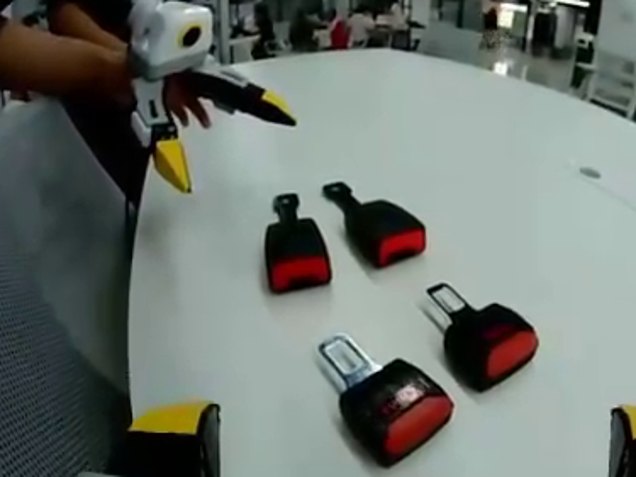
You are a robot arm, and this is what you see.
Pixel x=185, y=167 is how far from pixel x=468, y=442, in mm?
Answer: 307 mm.
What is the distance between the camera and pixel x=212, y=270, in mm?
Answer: 328 mm.
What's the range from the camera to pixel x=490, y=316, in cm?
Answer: 21.0 cm.
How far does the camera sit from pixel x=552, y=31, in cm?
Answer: 397.7 cm.
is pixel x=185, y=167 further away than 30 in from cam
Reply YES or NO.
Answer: NO.
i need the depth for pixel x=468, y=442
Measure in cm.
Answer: 17.3 cm.
